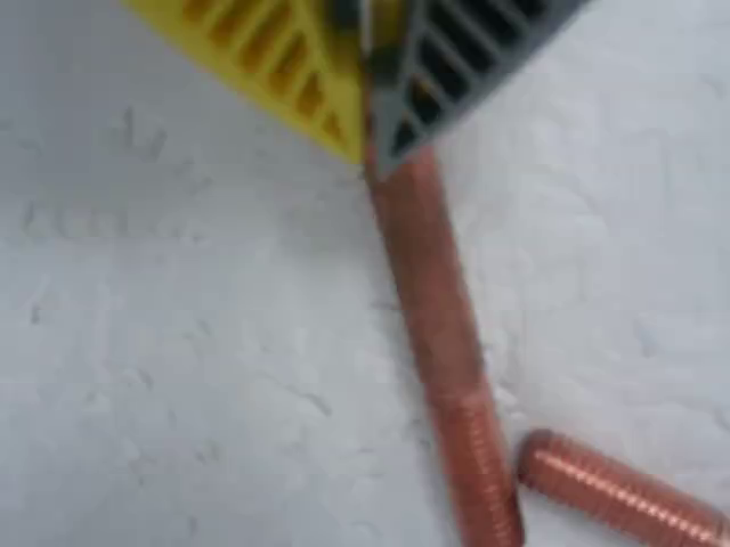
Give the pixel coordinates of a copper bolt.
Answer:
(428,309)

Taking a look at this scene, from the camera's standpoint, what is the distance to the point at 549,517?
0.461ft
